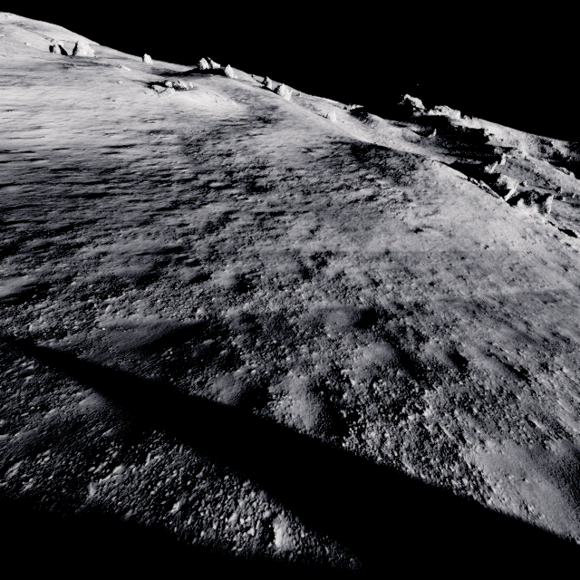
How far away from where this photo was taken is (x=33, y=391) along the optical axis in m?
3.39

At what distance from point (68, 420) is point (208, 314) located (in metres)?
2.94

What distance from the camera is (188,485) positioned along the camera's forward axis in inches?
101

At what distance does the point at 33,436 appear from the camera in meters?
2.84

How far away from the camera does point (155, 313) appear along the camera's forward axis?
5527 millimetres

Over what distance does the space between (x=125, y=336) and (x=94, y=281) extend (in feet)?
7.48

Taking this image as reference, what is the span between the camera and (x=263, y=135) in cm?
3052

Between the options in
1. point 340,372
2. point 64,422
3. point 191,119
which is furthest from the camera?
point 191,119

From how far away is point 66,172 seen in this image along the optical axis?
14.2 m

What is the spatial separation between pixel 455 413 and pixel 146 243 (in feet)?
27.8

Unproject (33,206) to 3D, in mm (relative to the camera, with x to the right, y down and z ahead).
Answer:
(-8745, -2864, 9906)

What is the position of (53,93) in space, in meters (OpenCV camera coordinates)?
(-21.16, -17.52, 25.89)

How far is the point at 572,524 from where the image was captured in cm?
289

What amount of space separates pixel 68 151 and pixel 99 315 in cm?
1770

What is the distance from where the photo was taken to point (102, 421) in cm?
310

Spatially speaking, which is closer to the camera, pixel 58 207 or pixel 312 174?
pixel 58 207

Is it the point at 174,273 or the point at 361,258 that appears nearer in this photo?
the point at 174,273

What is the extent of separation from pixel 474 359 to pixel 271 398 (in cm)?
431

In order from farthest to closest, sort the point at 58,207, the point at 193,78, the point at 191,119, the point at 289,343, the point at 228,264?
1. the point at 193,78
2. the point at 191,119
3. the point at 58,207
4. the point at 228,264
5. the point at 289,343

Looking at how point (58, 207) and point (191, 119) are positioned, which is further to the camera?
point (191, 119)

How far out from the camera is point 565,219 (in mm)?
48969

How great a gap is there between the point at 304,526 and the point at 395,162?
3122 cm

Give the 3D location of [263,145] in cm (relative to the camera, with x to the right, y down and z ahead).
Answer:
(-251, -1360, 2728)
